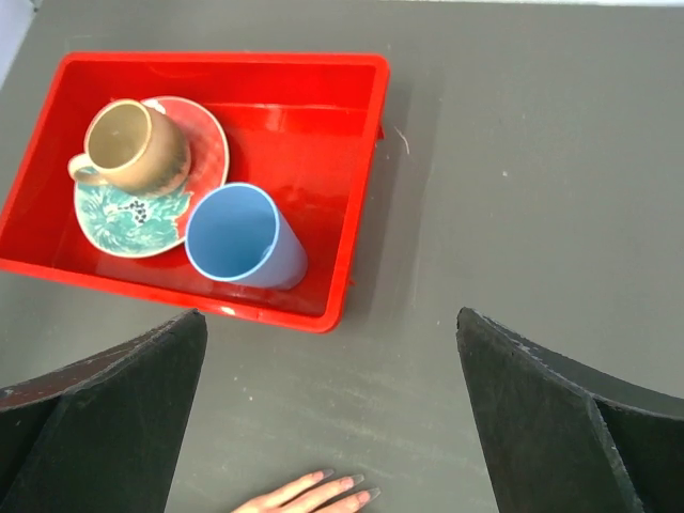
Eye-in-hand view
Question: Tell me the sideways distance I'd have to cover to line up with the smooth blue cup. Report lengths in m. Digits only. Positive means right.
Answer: -0.099

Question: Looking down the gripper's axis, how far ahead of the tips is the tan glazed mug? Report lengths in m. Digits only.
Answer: 0.300

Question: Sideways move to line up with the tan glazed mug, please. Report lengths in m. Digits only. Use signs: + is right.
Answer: -0.196

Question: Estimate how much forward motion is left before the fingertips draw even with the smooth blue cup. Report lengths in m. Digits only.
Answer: 0.213

